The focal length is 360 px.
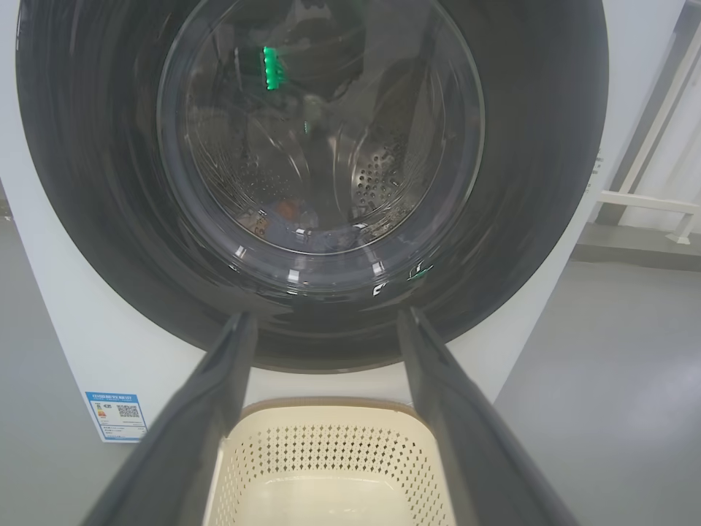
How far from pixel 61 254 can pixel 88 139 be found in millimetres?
140

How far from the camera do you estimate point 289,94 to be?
0.31m

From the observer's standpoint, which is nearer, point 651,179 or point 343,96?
point 343,96

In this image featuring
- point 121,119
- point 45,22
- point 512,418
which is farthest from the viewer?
point 512,418

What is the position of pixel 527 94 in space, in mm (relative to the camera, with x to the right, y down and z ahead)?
(150, -143, 307)

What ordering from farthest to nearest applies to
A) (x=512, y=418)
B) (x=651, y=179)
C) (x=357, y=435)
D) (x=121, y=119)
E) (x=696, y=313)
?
(x=651, y=179)
(x=696, y=313)
(x=512, y=418)
(x=357, y=435)
(x=121, y=119)

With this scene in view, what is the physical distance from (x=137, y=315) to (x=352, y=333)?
248 millimetres

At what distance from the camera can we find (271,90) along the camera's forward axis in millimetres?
308

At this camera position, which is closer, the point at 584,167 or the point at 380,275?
the point at 584,167

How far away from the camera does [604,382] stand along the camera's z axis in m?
0.81

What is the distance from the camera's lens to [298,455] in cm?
51.6

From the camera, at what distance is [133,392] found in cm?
45.5

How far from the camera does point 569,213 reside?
0.35 metres

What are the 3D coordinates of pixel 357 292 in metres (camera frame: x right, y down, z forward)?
(0.009, 0.034, 0.405)

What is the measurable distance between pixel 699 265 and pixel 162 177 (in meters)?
1.98

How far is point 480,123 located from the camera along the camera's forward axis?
1.074ft

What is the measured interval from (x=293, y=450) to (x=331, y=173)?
1.341 feet

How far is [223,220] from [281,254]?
0.07 m

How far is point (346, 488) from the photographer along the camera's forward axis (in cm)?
52.4

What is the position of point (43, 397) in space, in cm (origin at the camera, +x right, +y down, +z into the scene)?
(-54.0, 23.6, 57.9)

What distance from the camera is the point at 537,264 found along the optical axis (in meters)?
0.37

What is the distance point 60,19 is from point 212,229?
0.20 metres

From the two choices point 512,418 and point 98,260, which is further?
point 512,418
